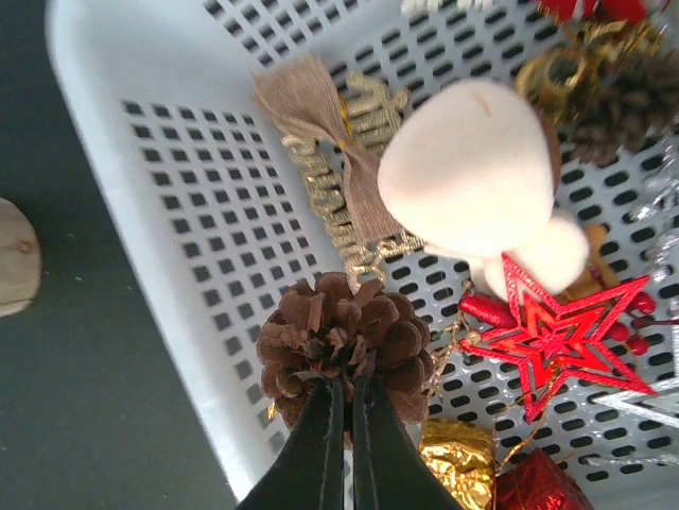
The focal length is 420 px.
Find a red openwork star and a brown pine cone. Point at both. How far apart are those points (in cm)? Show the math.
Red openwork star: at (557, 339), depth: about 19.1 cm
Brown pine cone: at (326, 332), depth: about 9.9 cm
Offset across the image: about 10.7 cm
Depth offset = 19.1 - 9.9 = 9.2 cm
Total distance = sqrt(offset across the image^2 + depth offset^2) = sqrt(10.7^2 + 9.2^2) = 14.1 cm
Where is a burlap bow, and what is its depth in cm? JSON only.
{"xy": [298, 96], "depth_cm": 21.9}
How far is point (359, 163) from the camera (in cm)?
21.2
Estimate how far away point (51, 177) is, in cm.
30.1
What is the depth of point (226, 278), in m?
0.173
